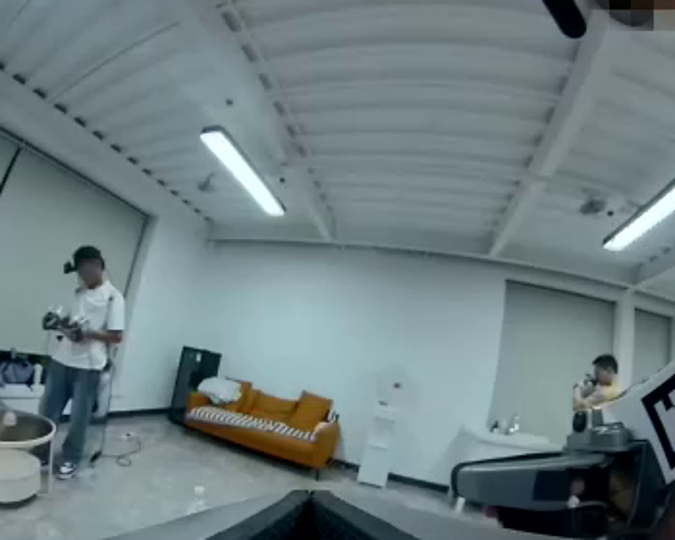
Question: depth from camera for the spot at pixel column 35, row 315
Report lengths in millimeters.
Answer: 2000

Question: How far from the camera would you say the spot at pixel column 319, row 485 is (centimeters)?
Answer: 222.7

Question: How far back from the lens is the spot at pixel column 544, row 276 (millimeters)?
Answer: 3227

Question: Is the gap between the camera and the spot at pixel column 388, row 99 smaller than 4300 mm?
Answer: Yep

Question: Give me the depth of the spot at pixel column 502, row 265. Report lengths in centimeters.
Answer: 336.9

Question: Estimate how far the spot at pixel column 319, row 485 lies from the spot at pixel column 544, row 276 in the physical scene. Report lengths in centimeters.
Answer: 343.6

